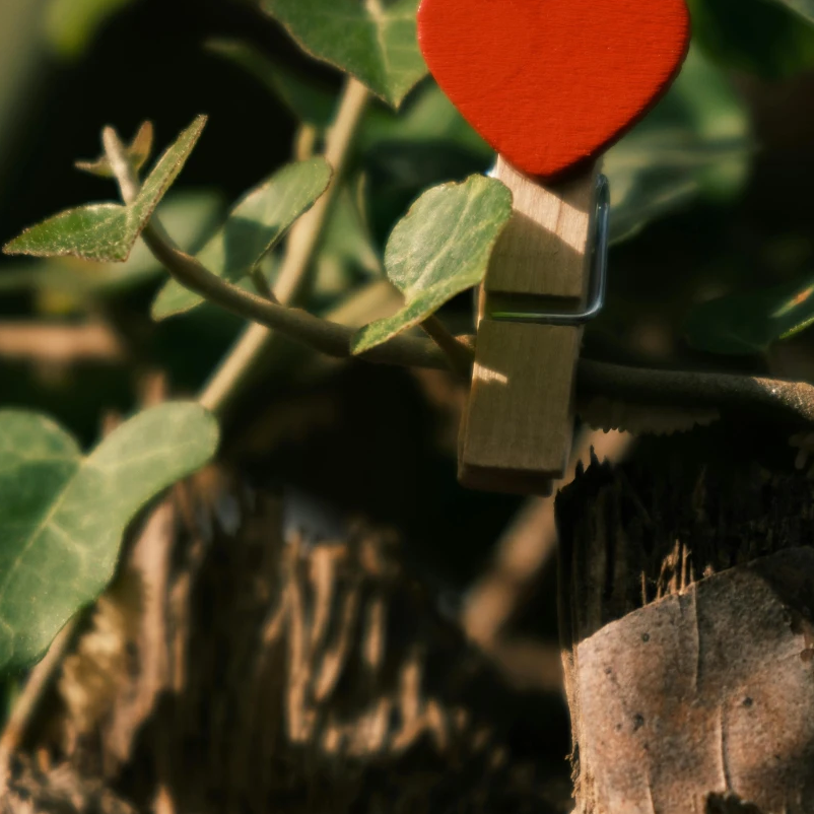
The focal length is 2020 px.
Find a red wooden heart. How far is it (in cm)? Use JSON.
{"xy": [553, 52], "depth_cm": 13.4}
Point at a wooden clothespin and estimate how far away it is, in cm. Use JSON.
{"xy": [548, 174], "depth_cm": 13.3}
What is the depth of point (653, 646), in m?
0.128
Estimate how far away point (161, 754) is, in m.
0.151
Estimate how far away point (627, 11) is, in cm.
13.4
